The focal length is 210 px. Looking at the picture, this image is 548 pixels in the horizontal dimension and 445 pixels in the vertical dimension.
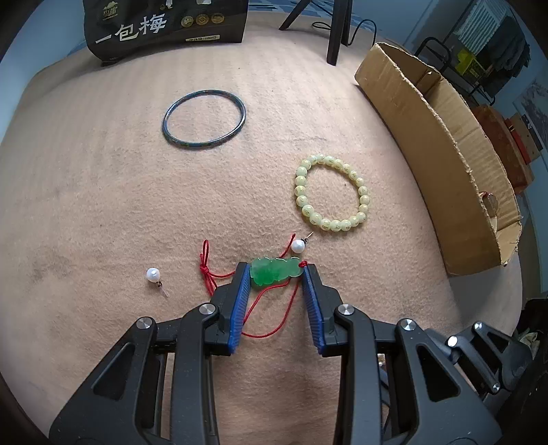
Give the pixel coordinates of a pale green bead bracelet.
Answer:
[331,192]

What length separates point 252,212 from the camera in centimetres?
13.5

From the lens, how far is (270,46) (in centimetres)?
22.2

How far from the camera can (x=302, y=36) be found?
10.10 inches

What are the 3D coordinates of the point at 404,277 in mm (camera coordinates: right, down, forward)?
(102, 48, 138)

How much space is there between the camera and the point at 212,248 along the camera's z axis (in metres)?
0.122

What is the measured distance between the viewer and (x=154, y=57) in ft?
0.596

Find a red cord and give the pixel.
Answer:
(269, 289)

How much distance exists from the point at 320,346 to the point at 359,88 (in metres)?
0.273

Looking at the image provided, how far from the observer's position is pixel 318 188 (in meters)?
0.149

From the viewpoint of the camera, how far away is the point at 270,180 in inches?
5.70

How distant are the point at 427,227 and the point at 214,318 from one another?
0.188 meters

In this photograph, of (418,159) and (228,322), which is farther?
(418,159)

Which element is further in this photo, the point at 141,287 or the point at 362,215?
the point at 362,215

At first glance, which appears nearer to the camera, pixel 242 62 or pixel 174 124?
pixel 174 124

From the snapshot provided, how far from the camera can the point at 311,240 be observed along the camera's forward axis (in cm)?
13.5

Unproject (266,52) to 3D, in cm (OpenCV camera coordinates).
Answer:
(-1.0, -21.1, 21.2)

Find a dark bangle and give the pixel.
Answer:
(204, 119)

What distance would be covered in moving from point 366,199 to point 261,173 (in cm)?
8.0

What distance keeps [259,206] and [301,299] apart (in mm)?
65

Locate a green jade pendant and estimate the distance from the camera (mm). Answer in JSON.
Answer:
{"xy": [275, 271], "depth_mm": 120}
